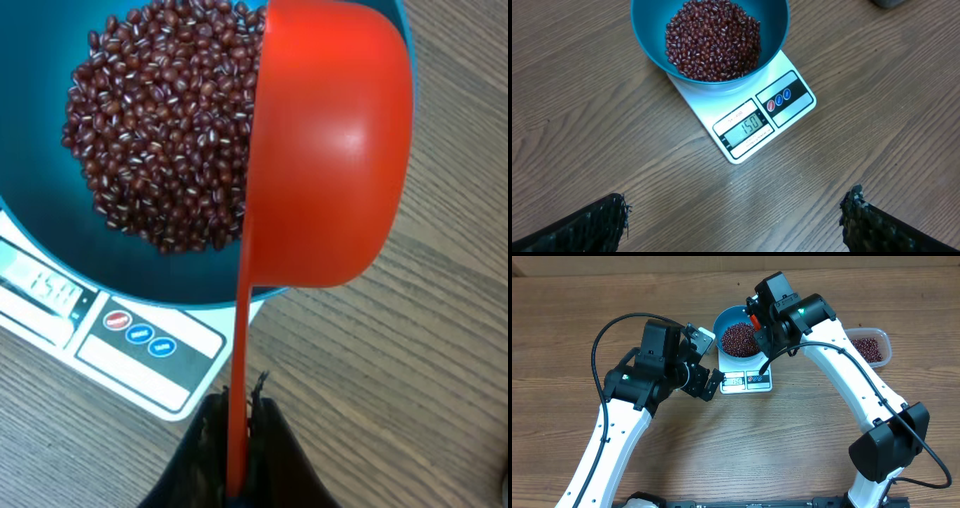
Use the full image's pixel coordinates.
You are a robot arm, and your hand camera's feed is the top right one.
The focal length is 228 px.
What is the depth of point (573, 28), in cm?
33.0
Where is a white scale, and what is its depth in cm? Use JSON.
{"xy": [753, 122], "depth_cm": 30.7}
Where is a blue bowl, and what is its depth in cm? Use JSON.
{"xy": [709, 42], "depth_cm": 27.7}
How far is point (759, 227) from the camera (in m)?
0.300
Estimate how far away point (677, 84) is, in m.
0.300
